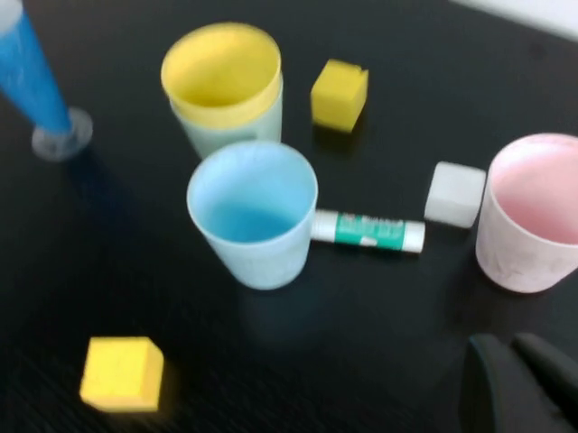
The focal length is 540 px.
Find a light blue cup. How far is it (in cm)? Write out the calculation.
Location: (251, 194)
Endpoints: (238, 279), (260, 141)
Size in the image = sqrt((260 - 238)**2 + (279 - 141)**2) = 140 px
Physical size ~ 9.6 cm
Distance from the camera = focal length * physical size / size in the image = 540 * 9.6 / 140 = 37.0 cm
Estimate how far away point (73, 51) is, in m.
0.528
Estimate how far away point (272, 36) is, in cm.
52.3
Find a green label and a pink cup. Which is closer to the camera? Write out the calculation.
Green label: at (358, 230), depth ~ 39.0 cm
Pink cup: at (526, 245), depth ~ 31.2 cm
Depths: 31.2 < 39.0
Closer: pink cup
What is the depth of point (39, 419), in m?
0.351
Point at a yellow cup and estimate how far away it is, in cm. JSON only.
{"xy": [221, 71], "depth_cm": 40.8}
